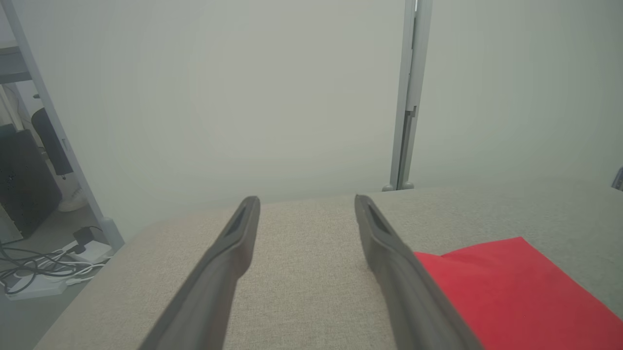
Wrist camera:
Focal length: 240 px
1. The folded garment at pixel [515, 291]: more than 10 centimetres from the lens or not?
Yep
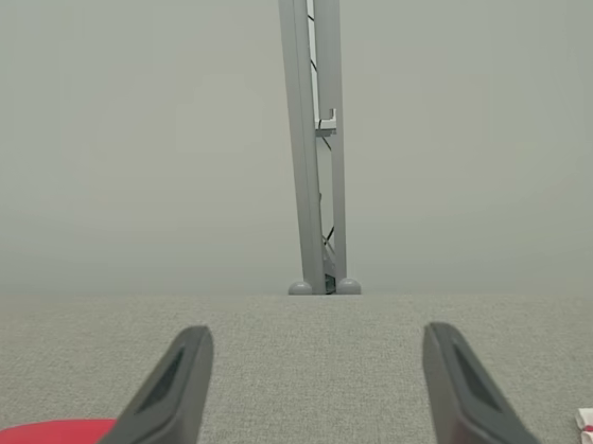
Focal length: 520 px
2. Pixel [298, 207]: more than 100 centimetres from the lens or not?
Nope
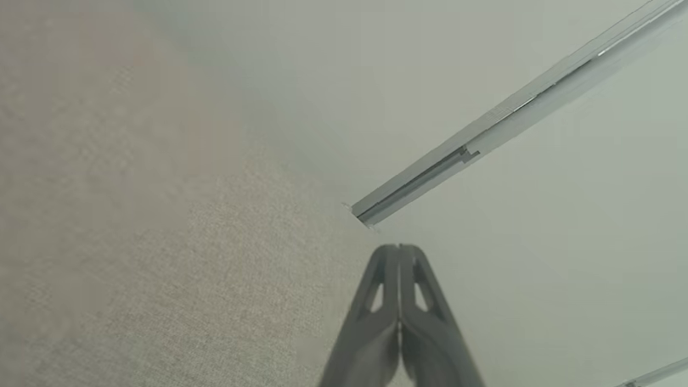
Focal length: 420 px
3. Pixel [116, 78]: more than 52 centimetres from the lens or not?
Nope
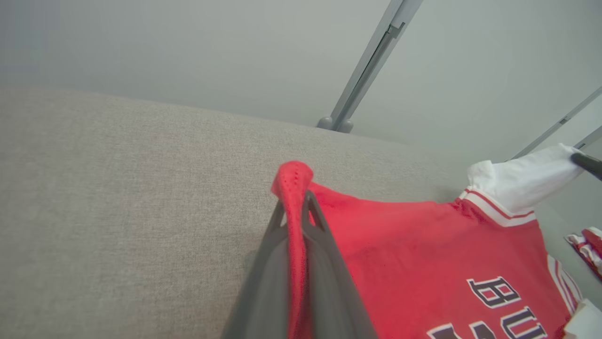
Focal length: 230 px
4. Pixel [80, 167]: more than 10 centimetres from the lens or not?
Yep
